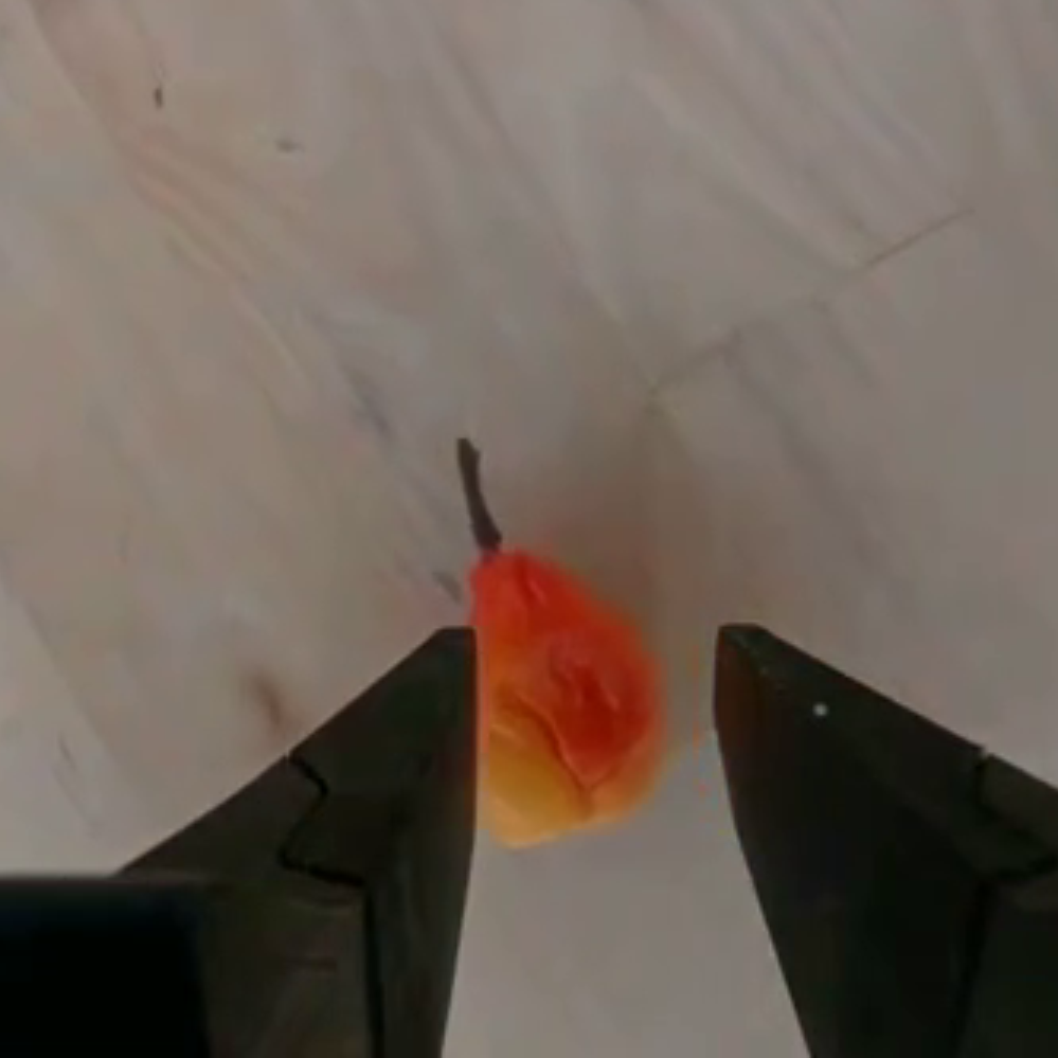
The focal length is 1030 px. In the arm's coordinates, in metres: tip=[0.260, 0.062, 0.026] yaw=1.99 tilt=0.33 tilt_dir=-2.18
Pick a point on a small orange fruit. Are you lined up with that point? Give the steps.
Small orange fruit: pixel (557, 722)
Going straight down, the gripper lands at: (599, 644)
Offset right in the image ≈ -0.004 m
Offset up in the image ≈ -0.008 m
Image right, in the arm's axes = (cos(yaw), sin(yaw)) = (cos(1.99), sin(1.99)) = (-0.407, 0.913)
Image up, in the arm's axes = (-sin(yaw), cos(yaw)) = (-0.913, -0.407)
Move = offset right × image right + offset up × image up = -0.004 × (-0.407, 0.913) + (-0.008) × (-0.913, -0.407) = (0.009, 0.000) m
Target = tip + move = (0.260, 0.062) + (0.009, 0.000) = (0.269, 0.062) m
Distance to move = √(0.009² + 0.000²) = 0.009 m
Lined up (within 0.02 m)? 0.009 < 0.02, so yes
